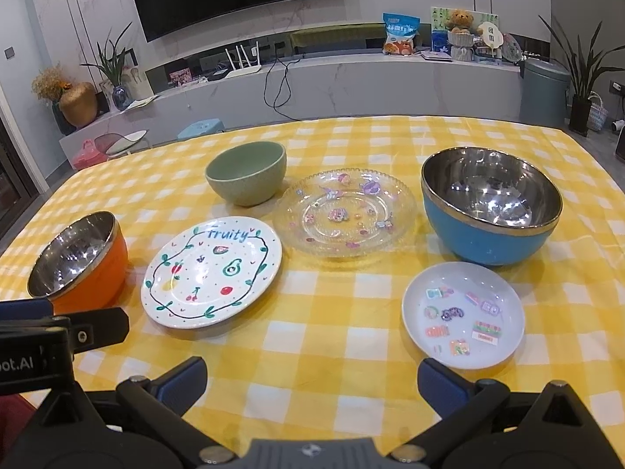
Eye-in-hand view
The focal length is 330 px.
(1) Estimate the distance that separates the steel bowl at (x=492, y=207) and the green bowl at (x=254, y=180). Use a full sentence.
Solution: The straight-line distance between the steel bowl at (x=492, y=207) and the green bowl at (x=254, y=180) is 9.4 in.
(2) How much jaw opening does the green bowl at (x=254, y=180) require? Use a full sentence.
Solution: The span of the green bowl at (x=254, y=180) from edge to edge is 3.5 in.
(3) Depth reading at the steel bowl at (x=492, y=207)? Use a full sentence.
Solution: The steel bowl at (x=492, y=207) appears at a camera distance of 10.2 in.
